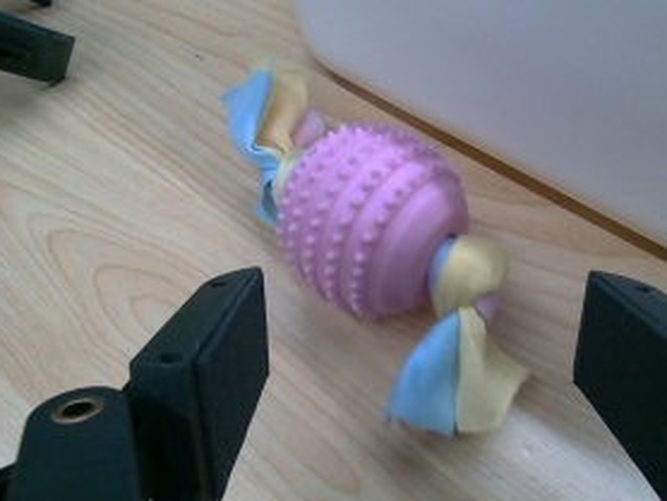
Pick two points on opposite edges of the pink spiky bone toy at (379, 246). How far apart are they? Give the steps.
Physical size: about 4.9 cm
Edge pixels: (315, 289), (461, 193)
Apparent size = sqrt((461 - 315)^2 + (289 - 193)^2) = 175 px
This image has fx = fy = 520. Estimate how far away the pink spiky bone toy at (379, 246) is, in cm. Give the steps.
Distance from the camera = focal length * physical size / apparent size = 520 * 4.9 / 175 = 14.6 cm
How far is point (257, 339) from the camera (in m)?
0.097
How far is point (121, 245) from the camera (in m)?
0.197
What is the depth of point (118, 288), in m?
0.188
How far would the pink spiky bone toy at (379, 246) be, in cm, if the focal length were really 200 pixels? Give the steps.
Distance from the camera = focal length * physical size / apparent size = 200 * 4.9 / 175 = 5.6 cm
